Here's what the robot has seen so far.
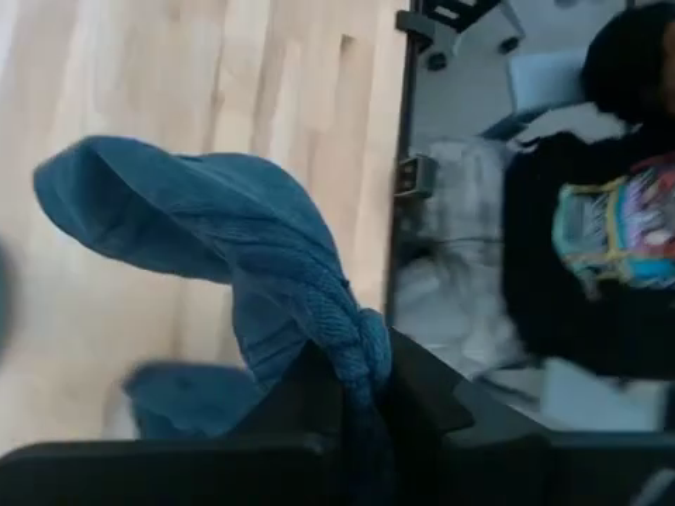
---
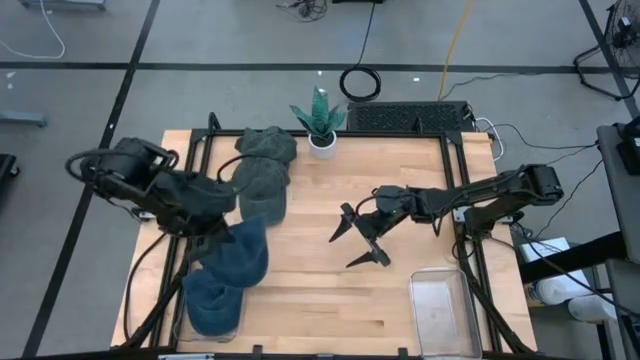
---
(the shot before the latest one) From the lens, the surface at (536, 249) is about 83.2 cm away.
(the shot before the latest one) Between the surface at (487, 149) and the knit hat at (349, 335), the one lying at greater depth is the surface at (487, 149).
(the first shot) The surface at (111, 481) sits 3.4 cm from the camera.
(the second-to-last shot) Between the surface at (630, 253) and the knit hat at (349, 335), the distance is 77.5 cm.
